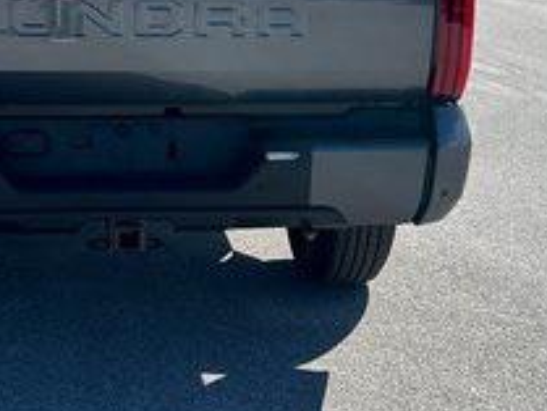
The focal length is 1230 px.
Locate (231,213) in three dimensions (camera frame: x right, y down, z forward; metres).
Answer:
(-0.13, 0.02, 3.70)

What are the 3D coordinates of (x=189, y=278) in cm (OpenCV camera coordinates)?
(-34, 29, 497)

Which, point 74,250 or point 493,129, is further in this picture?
point 493,129

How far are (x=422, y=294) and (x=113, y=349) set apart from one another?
4.43 ft

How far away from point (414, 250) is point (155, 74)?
7.42 feet

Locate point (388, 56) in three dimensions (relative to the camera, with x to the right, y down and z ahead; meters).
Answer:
(0.34, -0.44, 3.67)

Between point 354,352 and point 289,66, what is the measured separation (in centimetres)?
116

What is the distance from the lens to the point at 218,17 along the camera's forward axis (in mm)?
3527

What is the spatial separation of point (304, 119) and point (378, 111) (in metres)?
0.23

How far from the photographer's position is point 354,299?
4832 mm

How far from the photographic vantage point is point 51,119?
3.58 meters

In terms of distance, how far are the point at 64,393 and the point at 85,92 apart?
0.96 meters

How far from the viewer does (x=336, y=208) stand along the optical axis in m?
3.76

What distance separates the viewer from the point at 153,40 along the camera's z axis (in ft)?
11.5

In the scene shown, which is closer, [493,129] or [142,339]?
[142,339]

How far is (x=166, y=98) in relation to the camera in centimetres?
360

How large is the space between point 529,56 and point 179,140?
322 inches

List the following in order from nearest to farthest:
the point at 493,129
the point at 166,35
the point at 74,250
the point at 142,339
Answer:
the point at 166,35 < the point at 142,339 < the point at 74,250 < the point at 493,129

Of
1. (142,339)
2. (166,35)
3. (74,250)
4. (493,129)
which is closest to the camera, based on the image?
(166,35)

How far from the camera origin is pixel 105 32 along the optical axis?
3.47 m

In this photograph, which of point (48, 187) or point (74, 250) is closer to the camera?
point (48, 187)

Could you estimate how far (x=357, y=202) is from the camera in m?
3.77

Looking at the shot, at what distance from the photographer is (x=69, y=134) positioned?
3.62 metres
